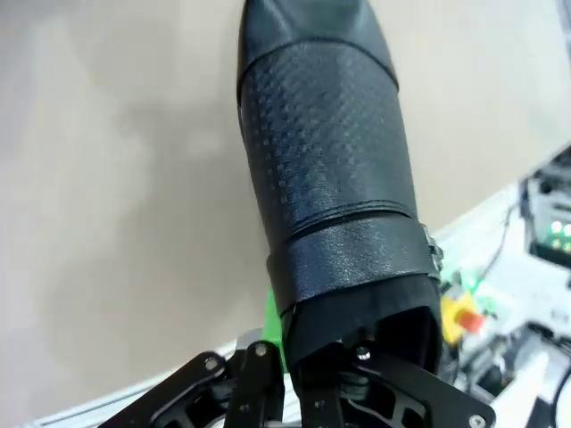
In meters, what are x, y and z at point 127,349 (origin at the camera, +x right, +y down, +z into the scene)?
(-0.125, 0.101, 0.220)

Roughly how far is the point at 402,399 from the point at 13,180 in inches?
9.68

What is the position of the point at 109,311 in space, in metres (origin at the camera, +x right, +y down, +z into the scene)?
(-0.131, 0.068, 0.210)

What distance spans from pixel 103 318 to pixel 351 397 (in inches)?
7.70

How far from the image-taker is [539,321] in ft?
1.491

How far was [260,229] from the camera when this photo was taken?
9.44 inches

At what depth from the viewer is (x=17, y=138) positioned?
0.517ft

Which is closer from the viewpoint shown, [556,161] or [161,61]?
[161,61]

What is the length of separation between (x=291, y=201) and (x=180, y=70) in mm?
140

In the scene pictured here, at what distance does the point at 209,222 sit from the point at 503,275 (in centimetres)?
57.2

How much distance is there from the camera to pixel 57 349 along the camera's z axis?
0.647ft

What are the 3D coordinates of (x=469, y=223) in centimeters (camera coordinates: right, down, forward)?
(33.6, 0.6, 53.2)

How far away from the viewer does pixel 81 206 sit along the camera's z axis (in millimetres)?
187

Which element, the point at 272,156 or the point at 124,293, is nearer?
the point at 272,156

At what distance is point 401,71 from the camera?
10.01 inches

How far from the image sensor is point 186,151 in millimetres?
206

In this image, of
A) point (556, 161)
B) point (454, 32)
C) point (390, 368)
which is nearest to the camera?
point (390, 368)

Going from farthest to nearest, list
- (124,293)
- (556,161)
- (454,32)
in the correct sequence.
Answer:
(556,161), (454,32), (124,293)

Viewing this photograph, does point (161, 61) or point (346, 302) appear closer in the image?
point (346, 302)

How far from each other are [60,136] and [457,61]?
359 mm

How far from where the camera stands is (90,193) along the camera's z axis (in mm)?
188

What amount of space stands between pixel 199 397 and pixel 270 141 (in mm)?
93

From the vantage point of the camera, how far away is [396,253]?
102 mm
